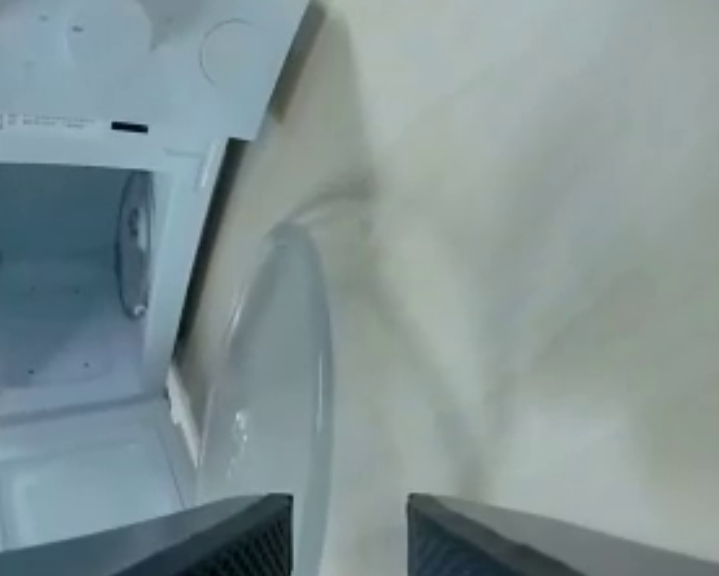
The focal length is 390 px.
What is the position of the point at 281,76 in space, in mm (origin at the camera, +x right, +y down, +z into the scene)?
(-50, -139, 237)

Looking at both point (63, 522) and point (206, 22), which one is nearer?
point (206, 22)

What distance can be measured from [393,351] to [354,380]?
0.033 meters

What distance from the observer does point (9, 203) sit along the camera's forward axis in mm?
386

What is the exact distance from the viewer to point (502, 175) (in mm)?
132

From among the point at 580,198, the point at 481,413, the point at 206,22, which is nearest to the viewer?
the point at 580,198

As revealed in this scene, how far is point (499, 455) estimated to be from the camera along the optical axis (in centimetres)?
13.5

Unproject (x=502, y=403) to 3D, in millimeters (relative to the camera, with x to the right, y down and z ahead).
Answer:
(52, 42, 134)

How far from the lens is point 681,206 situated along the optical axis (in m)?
0.090

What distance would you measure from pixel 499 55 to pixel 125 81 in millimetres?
170

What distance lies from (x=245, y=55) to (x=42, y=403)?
0.392m

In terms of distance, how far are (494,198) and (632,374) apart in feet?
0.244

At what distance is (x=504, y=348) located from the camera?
0.438ft

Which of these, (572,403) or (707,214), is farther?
(572,403)

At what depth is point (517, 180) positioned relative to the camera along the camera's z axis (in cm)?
12.8

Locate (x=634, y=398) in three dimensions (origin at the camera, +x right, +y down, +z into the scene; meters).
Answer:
(0.083, 0.032, 0.101)

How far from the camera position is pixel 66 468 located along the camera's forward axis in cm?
31.1

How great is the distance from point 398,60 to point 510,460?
0.175m

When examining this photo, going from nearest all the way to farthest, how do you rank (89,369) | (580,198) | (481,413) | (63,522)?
(580,198) < (481,413) < (63,522) < (89,369)

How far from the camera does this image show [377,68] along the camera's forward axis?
174 mm

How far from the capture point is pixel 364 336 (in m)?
0.188

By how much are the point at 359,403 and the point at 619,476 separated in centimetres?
12.2

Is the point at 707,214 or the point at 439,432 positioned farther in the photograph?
the point at 439,432
